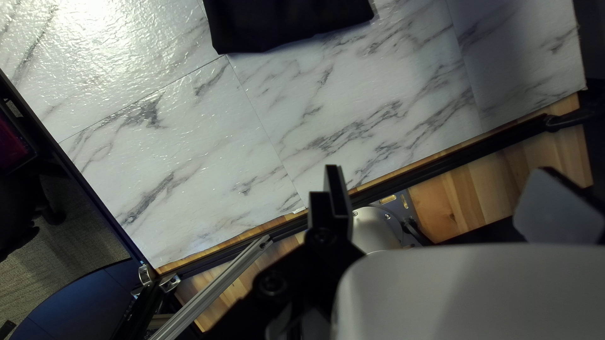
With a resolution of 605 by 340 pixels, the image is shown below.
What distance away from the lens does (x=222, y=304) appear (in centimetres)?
65.3

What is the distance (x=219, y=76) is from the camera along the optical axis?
490 millimetres

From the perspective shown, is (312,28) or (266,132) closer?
(312,28)

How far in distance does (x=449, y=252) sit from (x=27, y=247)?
2.12m

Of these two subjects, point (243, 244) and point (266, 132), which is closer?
point (266, 132)

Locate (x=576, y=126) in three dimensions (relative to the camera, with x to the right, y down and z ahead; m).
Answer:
(0.408, -0.066, 0.477)

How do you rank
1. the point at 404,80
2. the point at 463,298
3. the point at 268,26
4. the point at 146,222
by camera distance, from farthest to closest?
the point at 146,222 → the point at 404,80 → the point at 268,26 → the point at 463,298

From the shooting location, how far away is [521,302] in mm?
66

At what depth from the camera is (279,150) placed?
0.53 m

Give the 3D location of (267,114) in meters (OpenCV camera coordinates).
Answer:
(-0.039, -0.089, 0.510)

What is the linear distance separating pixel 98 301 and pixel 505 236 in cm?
97.8

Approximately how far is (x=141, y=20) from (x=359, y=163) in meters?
0.38

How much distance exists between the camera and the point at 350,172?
54.4 centimetres

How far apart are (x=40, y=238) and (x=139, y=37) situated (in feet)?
5.40

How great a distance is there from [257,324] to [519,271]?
2.49 inches

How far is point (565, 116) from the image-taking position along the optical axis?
18.93 inches

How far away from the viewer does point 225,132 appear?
1.709ft

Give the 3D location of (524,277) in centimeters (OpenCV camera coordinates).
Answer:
(5.0, 2.3, 7.1)

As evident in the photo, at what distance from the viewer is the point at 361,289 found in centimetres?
7.2

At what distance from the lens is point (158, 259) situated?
60.8 cm

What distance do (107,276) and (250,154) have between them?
1.991 feet

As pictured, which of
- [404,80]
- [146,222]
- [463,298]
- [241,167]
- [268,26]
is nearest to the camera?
[463,298]

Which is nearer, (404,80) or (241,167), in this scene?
(404,80)
